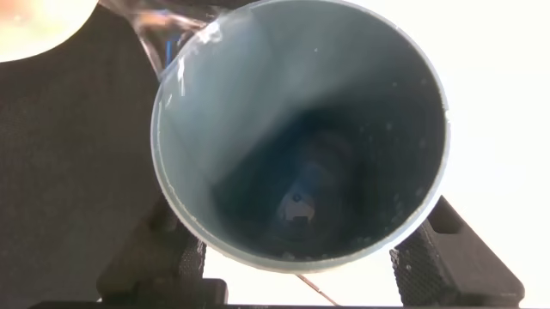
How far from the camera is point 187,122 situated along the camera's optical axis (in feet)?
0.289

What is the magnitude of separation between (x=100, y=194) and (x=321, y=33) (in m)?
0.259

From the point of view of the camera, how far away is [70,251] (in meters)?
0.259

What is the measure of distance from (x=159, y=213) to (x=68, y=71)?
175 millimetres

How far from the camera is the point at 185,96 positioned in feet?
0.275

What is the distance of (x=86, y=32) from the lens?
19.6cm

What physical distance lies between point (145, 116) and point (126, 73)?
4.6 cm

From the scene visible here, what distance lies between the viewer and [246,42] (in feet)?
0.295

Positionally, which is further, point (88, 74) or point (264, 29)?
point (88, 74)

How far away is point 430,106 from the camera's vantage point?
0.075 m

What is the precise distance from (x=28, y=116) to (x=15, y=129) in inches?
0.46

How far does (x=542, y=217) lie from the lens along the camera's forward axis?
316 millimetres

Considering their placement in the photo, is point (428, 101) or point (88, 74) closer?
point (428, 101)

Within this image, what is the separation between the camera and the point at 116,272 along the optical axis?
0.229 ft

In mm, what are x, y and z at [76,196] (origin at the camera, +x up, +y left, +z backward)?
(-34, 173, -243)

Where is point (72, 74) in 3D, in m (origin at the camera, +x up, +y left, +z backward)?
(0.061, 0.146, -0.201)

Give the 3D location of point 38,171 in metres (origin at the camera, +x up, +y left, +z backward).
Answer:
(-0.010, 0.179, -0.211)

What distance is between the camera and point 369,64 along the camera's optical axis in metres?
0.091

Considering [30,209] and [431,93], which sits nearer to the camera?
[431,93]

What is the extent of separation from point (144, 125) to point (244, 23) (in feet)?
0.719

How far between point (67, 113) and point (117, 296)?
0.648ft

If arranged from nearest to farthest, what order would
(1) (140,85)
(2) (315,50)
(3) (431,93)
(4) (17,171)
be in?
(3) (431,93) → (2) (315,50) → (4) (17,171) → (1) (140,85)

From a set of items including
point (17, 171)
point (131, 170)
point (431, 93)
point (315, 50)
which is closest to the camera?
point (431, 93)
